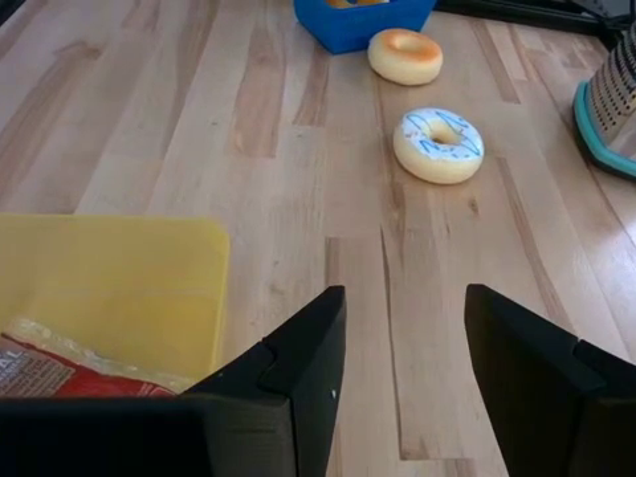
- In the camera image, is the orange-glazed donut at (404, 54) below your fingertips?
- No.
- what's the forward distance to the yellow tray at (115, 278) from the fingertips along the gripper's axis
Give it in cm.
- About 13.8 cm.
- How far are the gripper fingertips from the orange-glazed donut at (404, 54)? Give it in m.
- It measures 0.406 m.
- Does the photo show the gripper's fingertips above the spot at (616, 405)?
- Yes.
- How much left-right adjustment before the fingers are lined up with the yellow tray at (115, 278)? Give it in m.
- Should be 0.167 m left.
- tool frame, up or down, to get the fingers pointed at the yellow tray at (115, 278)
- The gripper should go down.
